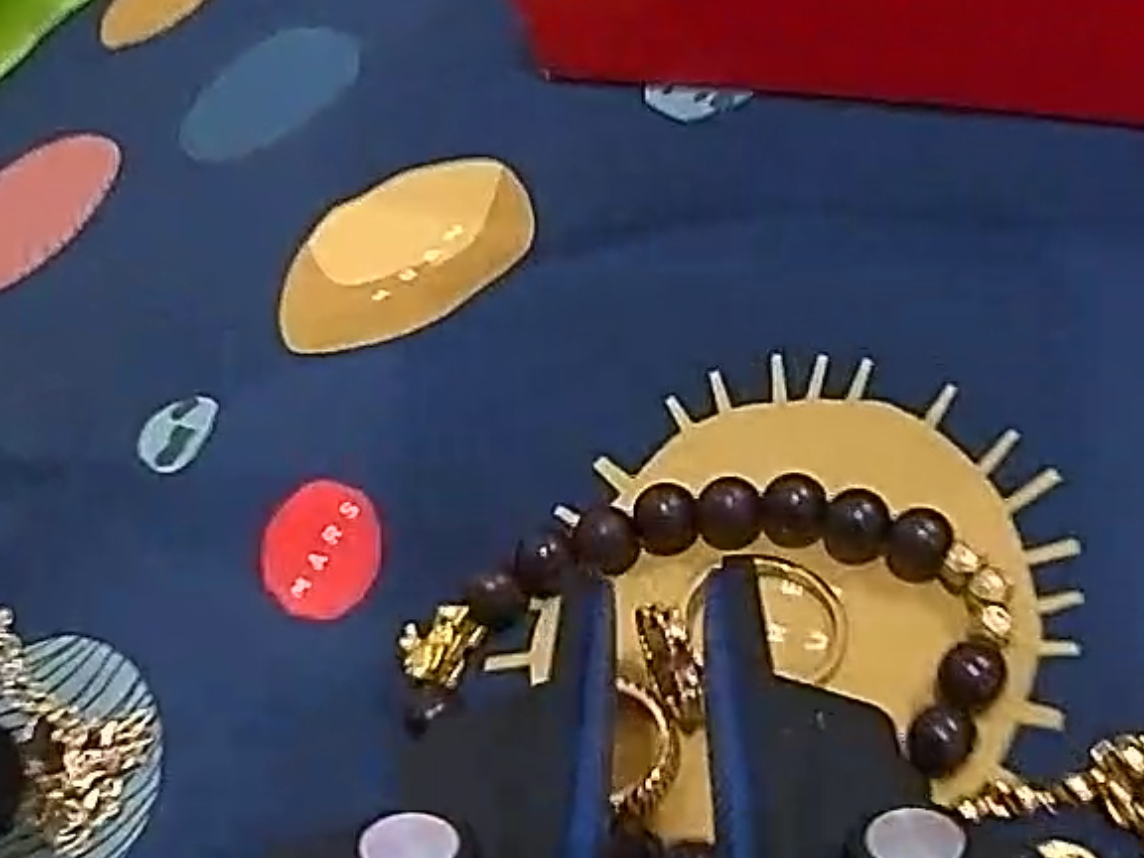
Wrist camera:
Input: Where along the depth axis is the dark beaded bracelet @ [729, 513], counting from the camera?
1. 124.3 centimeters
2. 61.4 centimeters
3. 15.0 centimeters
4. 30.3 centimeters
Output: 3
